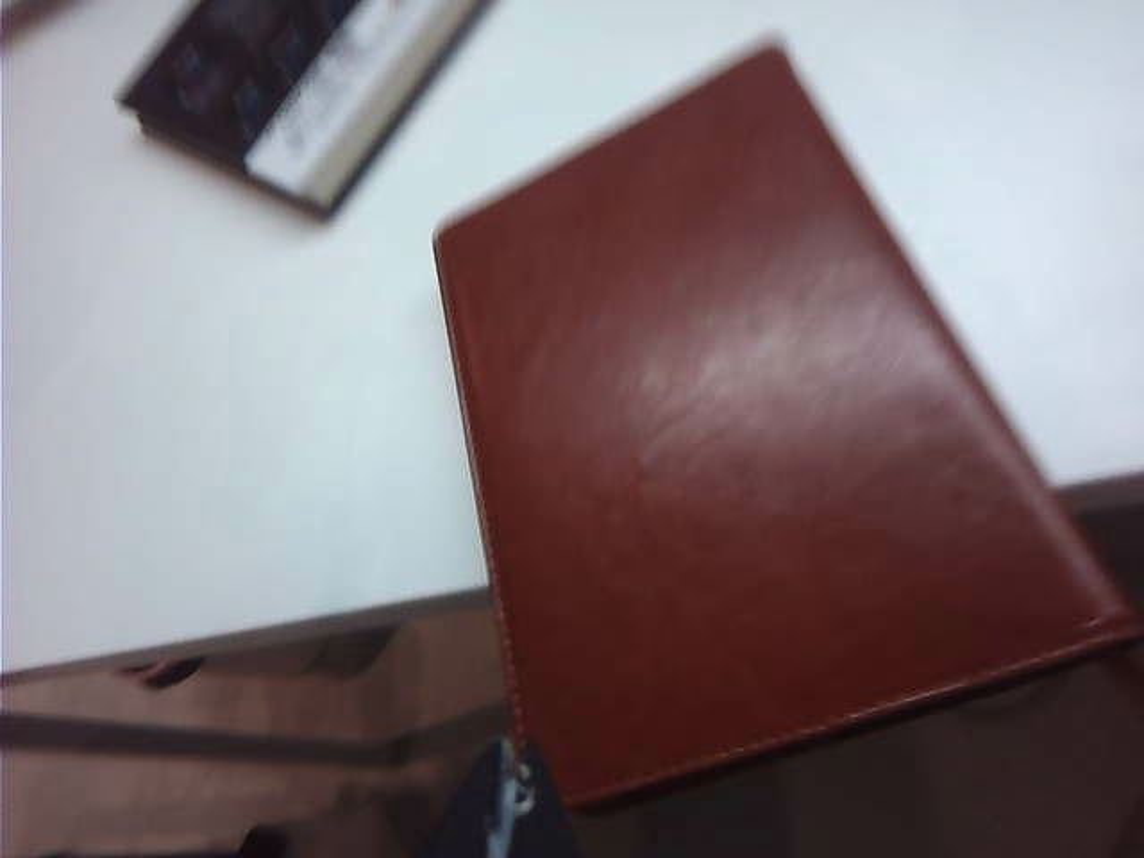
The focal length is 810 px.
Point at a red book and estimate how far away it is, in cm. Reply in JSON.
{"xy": [751, 447], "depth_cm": 22.1}
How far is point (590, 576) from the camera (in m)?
0.23
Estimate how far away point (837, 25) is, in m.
0.30
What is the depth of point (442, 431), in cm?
30.8
